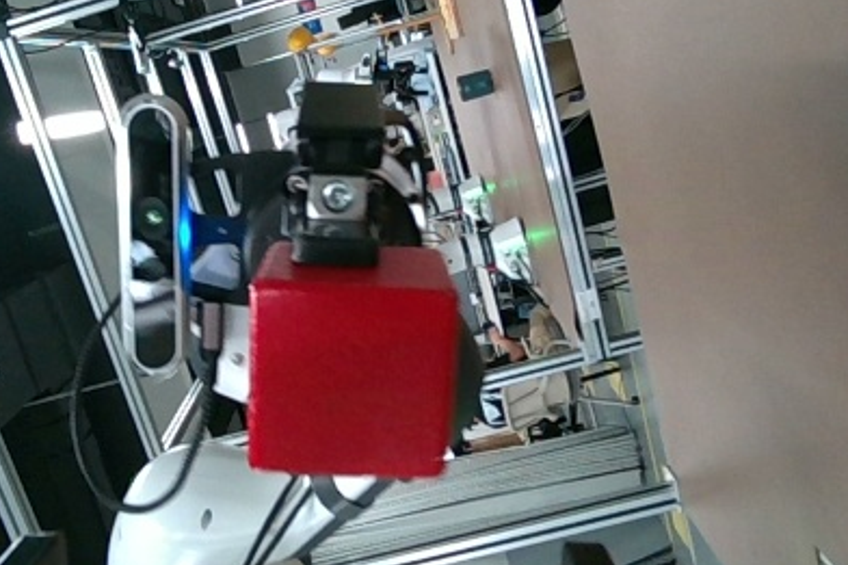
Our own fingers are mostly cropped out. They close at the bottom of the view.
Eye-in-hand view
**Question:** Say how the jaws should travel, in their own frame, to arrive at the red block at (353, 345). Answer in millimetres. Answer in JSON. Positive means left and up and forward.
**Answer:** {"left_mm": -5, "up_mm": 20, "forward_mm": 97}

